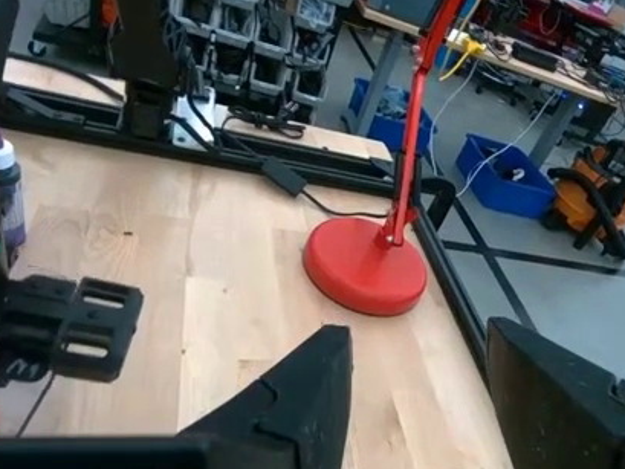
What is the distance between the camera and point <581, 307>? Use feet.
around 6.8 feet
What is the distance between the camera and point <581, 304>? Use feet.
around 6.8 feet
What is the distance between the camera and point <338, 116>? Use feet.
around 9.4 feet
